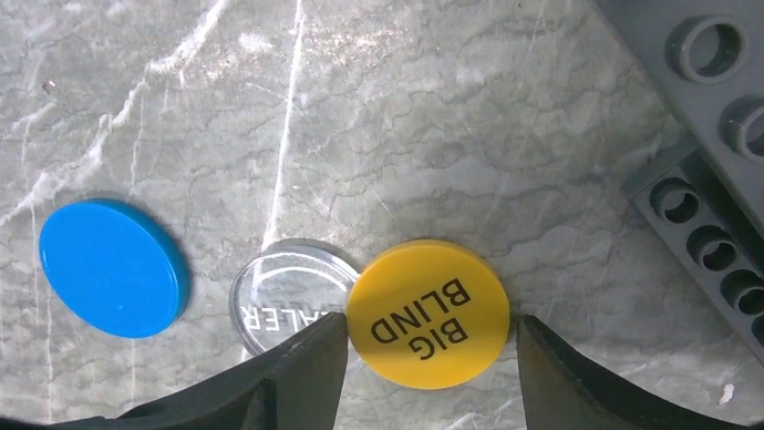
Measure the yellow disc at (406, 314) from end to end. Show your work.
Actual size ≈ 4.9 cm
Edge pixels: (347, 314), (508, 314)
Size in pixels = 508 - 347 = 161 px
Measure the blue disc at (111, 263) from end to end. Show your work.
Actual size ≈ 5.0 cm
Edge pixels: (58, 210), (170, 323)
Size in pixels = sqrt((170 - 58)^2 + (323 - 210)^2) = 159 px
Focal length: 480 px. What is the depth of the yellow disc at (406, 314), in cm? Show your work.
Distance from the camera = focal length * actual size / size in pixels = 480 * 4.9 / 161 = 14.6 cm
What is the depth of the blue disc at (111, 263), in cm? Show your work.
Distance from the camera = focal length * actual size / size in pixels = 480 * 5.0 / 159 = 15.1 cm
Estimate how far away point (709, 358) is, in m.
0.149
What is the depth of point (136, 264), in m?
0.157
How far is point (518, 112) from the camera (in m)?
0.126
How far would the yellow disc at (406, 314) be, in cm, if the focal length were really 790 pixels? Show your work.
Distance from the camera = focal length * actual size / size in pixels = 790 * 4.9 / 161 = 24.0 cm
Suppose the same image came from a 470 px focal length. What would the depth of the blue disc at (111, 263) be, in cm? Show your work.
Distance from the camera = focal length * actual size / size in pixels = 470 * 5.0 / 159 = 14.8 cm
